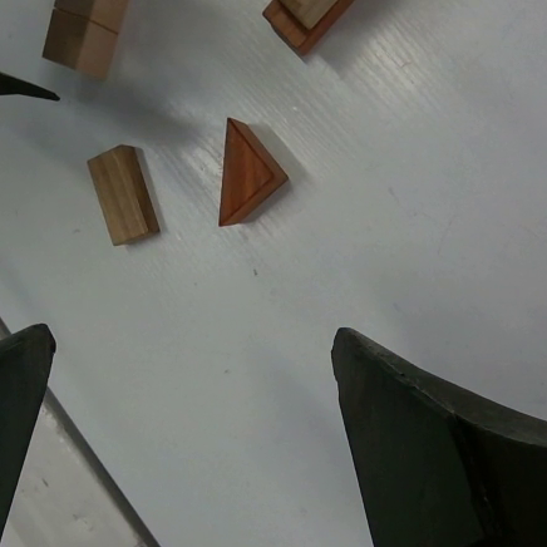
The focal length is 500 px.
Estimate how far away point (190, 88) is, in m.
0.303
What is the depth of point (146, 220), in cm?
31.6
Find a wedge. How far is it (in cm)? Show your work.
Position in the image: (249, 172)
Edges: (222, 172), (288, 177)
Size in pixels = √((288 - 222)² + (177 - 172)²) = 66 px
Actual size ≈ 3.8 cm
Depth = focal length · actual size / size in pixels = 500 · 3.8 / 66 = 28.8 cm
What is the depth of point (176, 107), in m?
0.308
